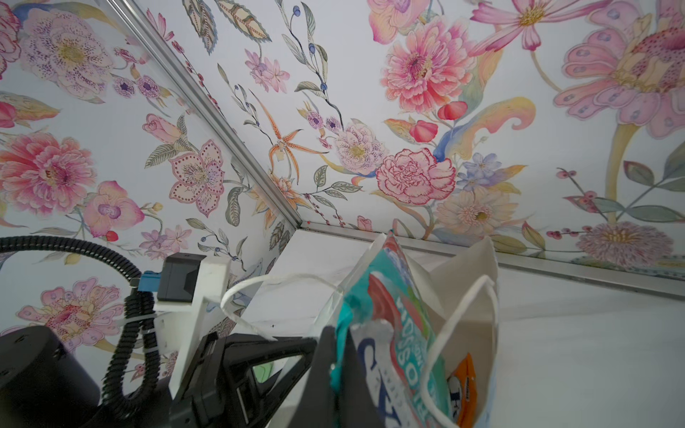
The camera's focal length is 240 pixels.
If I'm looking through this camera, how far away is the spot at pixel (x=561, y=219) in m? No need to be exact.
0.38 metres
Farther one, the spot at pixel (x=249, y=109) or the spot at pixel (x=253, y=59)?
The spot at pixel (x=249, y=109)
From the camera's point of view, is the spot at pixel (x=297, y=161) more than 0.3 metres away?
Yes
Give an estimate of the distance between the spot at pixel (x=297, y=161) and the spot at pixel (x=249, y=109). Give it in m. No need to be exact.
0.15 metres
